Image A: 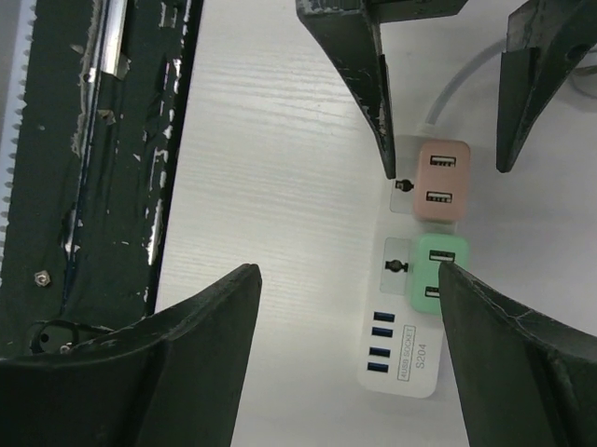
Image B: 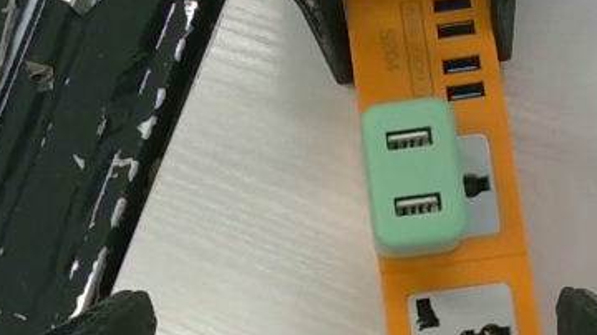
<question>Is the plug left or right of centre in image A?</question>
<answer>right</answer>
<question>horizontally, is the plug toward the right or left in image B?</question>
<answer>right</answer>
